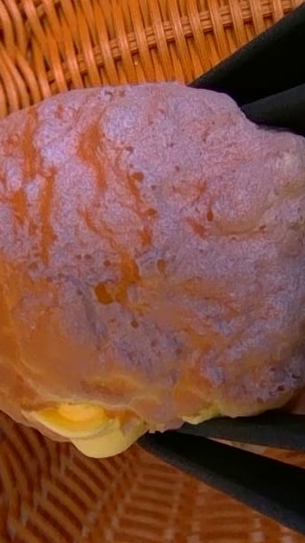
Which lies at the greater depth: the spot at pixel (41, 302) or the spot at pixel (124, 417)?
Looks like the spot at pixel (124, 417).
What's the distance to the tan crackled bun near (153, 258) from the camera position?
Depth: 0.087 metres.
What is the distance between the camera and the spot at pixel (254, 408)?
Looks like 0.094 metres.
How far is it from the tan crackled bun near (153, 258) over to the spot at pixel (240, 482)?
Straight line: 0.040 metres.
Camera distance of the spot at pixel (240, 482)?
Close to 0.098 metres.
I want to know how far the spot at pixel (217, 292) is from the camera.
0.087 metres.
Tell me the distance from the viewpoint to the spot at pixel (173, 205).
Approximately 0.088 metres.
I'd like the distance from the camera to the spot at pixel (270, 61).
Close to 0.100 metres.
